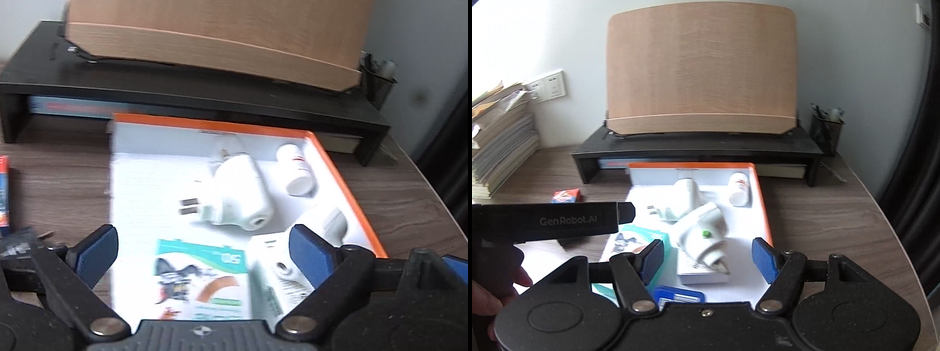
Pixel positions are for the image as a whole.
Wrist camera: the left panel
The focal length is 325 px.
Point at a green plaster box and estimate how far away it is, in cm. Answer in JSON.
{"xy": [200, 276], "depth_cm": 21.7}
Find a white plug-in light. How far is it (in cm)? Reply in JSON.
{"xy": [241, 198], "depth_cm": 27.1}
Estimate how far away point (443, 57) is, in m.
0.600
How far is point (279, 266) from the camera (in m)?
0.245
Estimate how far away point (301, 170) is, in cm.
34.0
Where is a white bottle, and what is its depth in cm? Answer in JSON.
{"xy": [298, 171], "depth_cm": 33.9}
